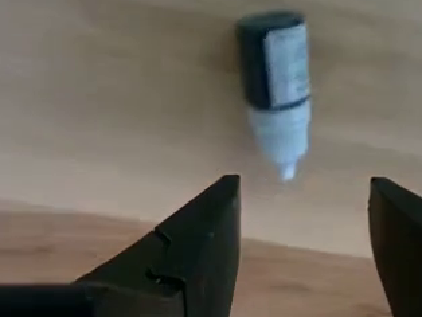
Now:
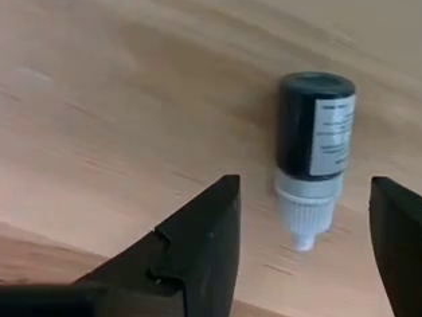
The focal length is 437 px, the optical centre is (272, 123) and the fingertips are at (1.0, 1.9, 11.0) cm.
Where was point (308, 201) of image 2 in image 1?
[280, 131]
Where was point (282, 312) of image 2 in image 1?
[277, 241]
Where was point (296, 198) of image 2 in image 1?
[268, 130]
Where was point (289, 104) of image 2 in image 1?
[247, 44]
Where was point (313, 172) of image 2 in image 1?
[280, 102]
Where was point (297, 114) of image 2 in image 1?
[252, 50]
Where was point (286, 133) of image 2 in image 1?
[249, 72]
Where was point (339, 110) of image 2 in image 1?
[292, 41]
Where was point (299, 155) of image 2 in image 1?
[263, 90]
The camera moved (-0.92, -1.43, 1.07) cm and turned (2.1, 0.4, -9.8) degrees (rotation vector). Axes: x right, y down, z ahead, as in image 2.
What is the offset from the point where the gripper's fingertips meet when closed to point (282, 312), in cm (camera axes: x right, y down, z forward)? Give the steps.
In image 1: (277, 241)
Lens distortion: small
Without the rotation = (277, 241) rotated by (-2.1, -0.4, 9.8) degrees = (252, 257)
Shift in y = 257 − 312 = -55 px
Pixels from centre = 257 − 123 = 134 px
Depth = (focal length × move down − pixels from centre × move ahead) ÷ shift = (437 × (-1.43) − 134 × 1.07) ÷ (-55) = (-624.91 − 143.38) ÷ (-55) = -768.29 ÷ (-55) = 14.0 cm
Right of the camera = (x − centre x) × depth ÷ focal length = (282 − 272) × 14.0 ÷ 437 = 0.3 cm
Down from the camera = (y − centre y) × depth ÷ focal length = (312 − 123) × 14.0 ÷ 437 = 6.1 cm
Offset = (right, down, depth) − fingertips = (0.3, 6.1, 14.0) − (1.0, 1.9, 11.0) = (-0.7, 4.2, 3.0) cm
Between the fingers? no
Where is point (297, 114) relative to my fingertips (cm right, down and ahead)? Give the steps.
In image 1: (252, 50)
Lens distortion: small
Without the rotation = (252, 50) rotated by (-2.1, -0.4, 9.8) degrees = (260, 64)
Shift in y = 64 − 114 = -50 px
Pixels from centre = 64 − 123 = -59 px
Depth = (focal length × move down − pixels from centre × move ahead) ÷ shift = (437 × (-1.43) − (-59) × 1.07) ÷ (-50) = (-624.91 − (-63.13)) ÷ (-50) = -561.78 ÷ (-50) = 11.2 cm
Right of the camera = (x − centre x) × depth ÷ focal length = (297 − 272) × 11.2 ÷ 437 = 0.6 cm
Down from the camera = (y − centre y) × depth ÷ focal length = (114 − 123) × 11.2 ÷ 437 = -0.2 cm
Offset = (right, down, depth) − fingertips = (0.6, -0.2, 11.2) − (1.0, 1.9, 11.0) = (-0.4, -2.1, 0.2) cm
Between the fingers? no
